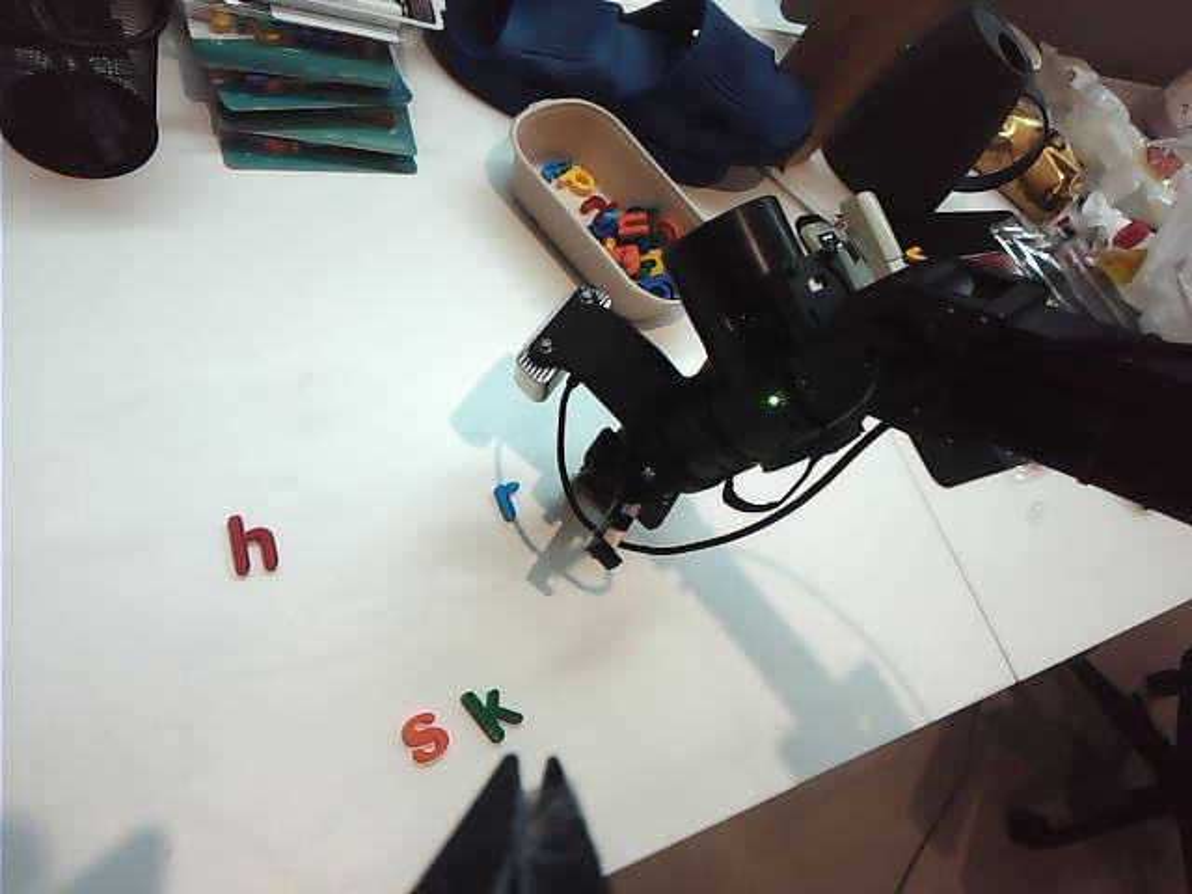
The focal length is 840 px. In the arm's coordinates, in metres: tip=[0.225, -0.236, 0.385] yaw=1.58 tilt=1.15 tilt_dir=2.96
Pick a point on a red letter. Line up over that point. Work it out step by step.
Red letter: pixel (429, 740)
Spot straight below the gripper: below the picture
Gap right in the picture ≈ 0.060 m
Gap up in the picture ≈ 0.102 m
Picture right, in the arm's axes = (cos(yaw), sin(yaw)) = (cos(1.58), sin(1.58)) = (-0.009, 1.000)
Picture up, in the arm's axes = (-sin(yaw), cos(yaw)) = (-1.000, -0.009)
Move = gap right × picture right + gap up × picture up = 0.060 × (-0.009, 1.000) + 0.102 × (-1.000, -0.009) = (-0.103, 0.059) m
Goal = tip + move = (0.225, -0.236) + (-0.103, 0.059) = (0.122, -0.177) m
Distance to move = √((-0.103)² + 0.059²) = 0.119 m
Lined up to begin with (within 0.02 m)? 0.119 ≥ 0.02, so no
